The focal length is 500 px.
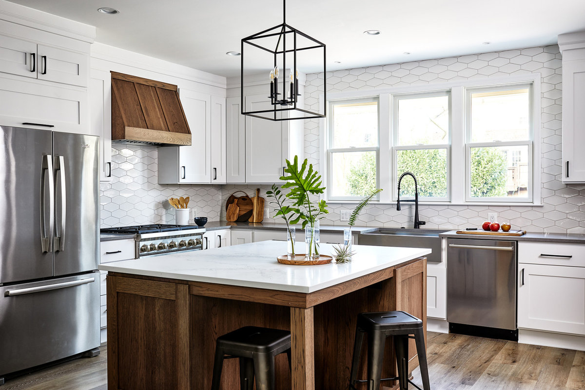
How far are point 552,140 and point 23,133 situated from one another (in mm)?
4377

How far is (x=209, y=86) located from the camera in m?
5.65

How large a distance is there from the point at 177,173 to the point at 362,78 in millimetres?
2261

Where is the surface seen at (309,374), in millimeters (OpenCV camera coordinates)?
(71, 739, 2049)

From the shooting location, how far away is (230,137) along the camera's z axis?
5828 millimetres

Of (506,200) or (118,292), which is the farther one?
(506,200)

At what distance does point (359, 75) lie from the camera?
5477mm

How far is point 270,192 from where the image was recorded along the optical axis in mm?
2795

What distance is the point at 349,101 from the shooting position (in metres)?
5.59

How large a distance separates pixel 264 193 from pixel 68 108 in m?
2.64

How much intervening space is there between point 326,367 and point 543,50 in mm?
3540

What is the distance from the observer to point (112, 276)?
2.66m

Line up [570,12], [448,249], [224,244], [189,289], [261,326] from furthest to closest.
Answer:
[224,244] → [448,249] → [570,12] → [261,326] → [189,289]

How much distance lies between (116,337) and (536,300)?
3.29 m

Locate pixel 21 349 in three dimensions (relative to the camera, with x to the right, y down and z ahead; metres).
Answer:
(-1.86, 1.06, 3.41)

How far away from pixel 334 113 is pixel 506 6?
7.89 feet

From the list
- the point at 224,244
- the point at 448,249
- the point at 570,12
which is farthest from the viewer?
the point at 224,244

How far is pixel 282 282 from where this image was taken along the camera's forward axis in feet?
6.86

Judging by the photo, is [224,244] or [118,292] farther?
[224,244]

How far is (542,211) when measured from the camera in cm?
461

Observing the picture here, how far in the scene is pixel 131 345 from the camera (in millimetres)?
2623

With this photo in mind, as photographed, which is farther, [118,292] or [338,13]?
[338,13]

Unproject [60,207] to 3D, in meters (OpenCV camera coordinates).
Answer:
(-1.69, 0.09, 3.62)
